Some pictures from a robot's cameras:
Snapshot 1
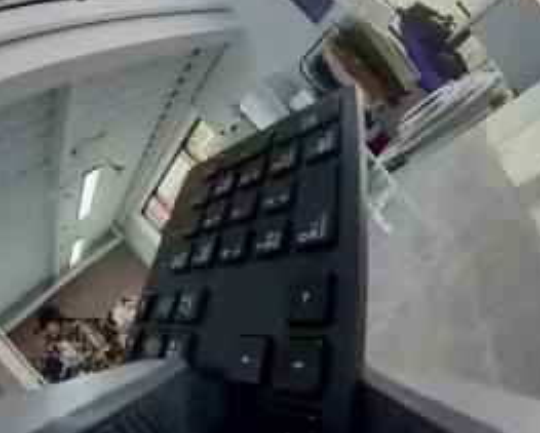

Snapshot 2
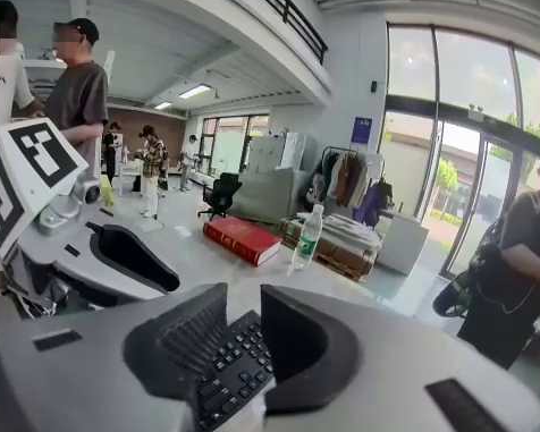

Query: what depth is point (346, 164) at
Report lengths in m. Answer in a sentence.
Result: Point (346, 164) has a depth from the camera of 2.64 m.
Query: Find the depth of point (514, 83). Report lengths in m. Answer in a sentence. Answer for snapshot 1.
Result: Along the camera's viewing axis, point (514, 83) is 2.07 m out.
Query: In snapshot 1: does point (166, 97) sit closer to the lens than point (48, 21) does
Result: no
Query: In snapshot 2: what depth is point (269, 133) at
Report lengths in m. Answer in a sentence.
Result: Point (269, 133) is at a depth of 3.85 m.
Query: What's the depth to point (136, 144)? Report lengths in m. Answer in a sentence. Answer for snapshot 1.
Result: Along the camera's viewing axis, point (136, 144) is 4.60 m out.
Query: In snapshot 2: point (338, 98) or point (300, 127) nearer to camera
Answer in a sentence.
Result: Of point (300, 127) and point (338, 98), the one nearer the lens is point (338, 98).
